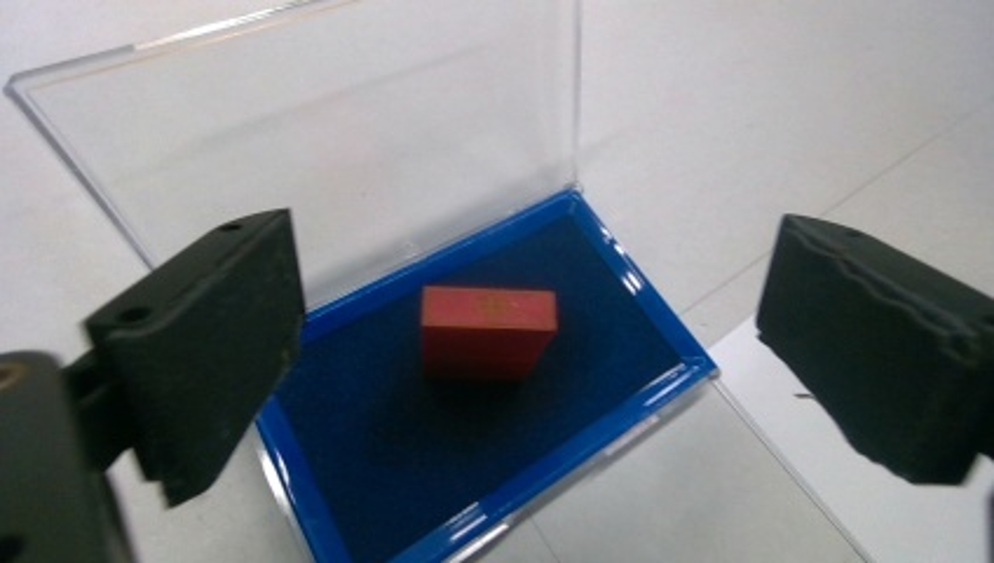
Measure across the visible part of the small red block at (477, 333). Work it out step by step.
True size ≈ 3.3 cm
Endpoints: (423, 333), (556, 333)
Size in pixels = 556 - 423 = 133 px
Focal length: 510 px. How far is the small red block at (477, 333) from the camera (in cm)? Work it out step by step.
Depth = focal length × true size / size in pixels = 510 × 3.3 / 133 = 12.7 cm
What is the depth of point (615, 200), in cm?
21.4
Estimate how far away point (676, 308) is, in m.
0.193
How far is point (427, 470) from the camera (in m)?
0.144
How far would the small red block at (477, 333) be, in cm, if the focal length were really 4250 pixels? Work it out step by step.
Depth = focal length × true size / size in pixels = 4250 × 3.3 / 133 = 105.5 cm
